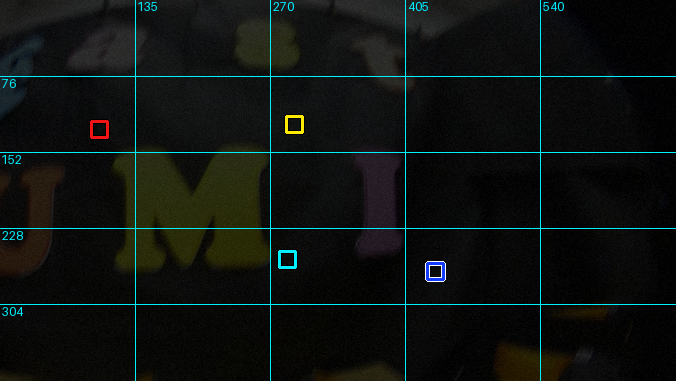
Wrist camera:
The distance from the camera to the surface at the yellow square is 66.9 cm.
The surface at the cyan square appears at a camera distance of 57.7 cm.
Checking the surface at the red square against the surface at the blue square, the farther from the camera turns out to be the surface at the blue square.
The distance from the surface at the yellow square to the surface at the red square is 44.8 cm.
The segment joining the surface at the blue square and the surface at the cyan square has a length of 40.7 cm.
